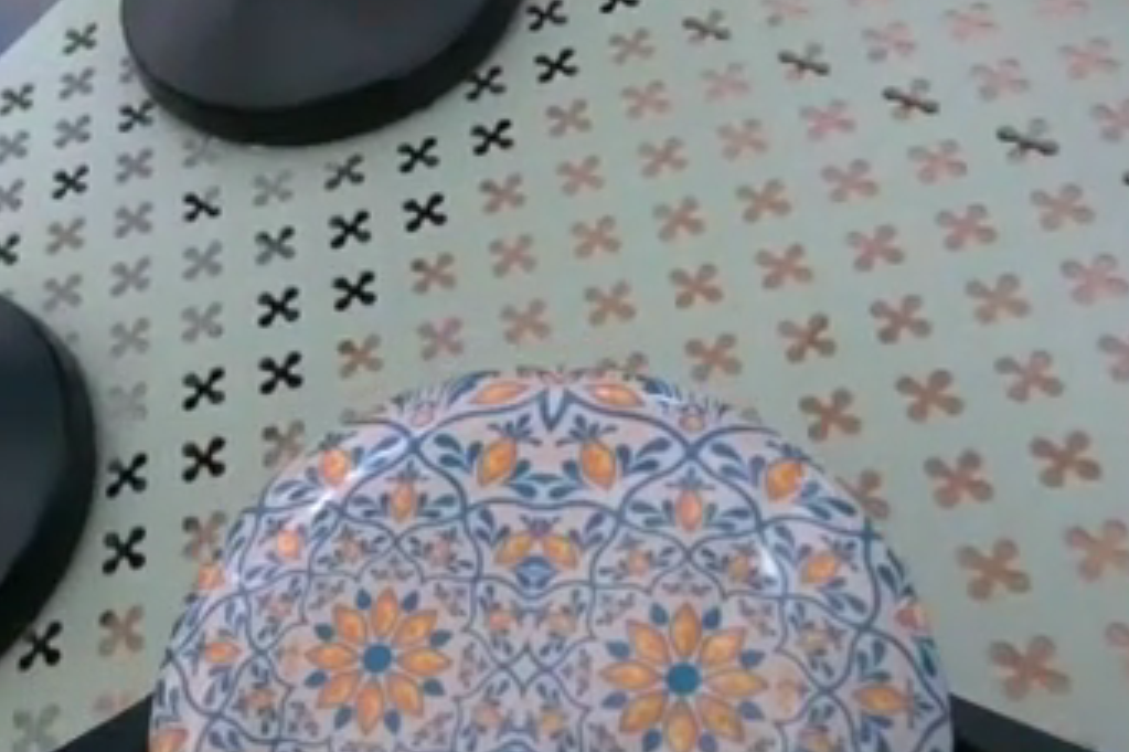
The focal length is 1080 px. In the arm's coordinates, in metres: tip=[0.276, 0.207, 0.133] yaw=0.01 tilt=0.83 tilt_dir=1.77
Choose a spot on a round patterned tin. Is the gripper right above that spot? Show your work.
Round patterned tin: at (554, 747)
Spot straight below the gripper: (518, 714)
Gap right in the picture ≈ 0.005 m
Gap up in the picture ≈ -0.010 m
Picture right, in the arm's axes = (cos(yaw), sin(yaw)) = (cos(0.01), sin(0.01)) = (1.000, 0.010)
Picture up, in the arm's axes = (-sin(yaw), cos(yaw)) = (-0.010, 1.000)
Move = gap right × picture right + gap up × picture up = 0.005 × (1.000, 0.010) + (-0.010) × (-0.010, 1.000) = (0.005, -0.010) m
Goal = tip + move = (0.276, 0.207) + (0.005, -0.010) = (0.281, 0.197) m
Distance to move = √(0.005² + (-0.010)²) = 0.011 m
Lined up (within 0.02 m)? 0.011 < 0.02, so yes
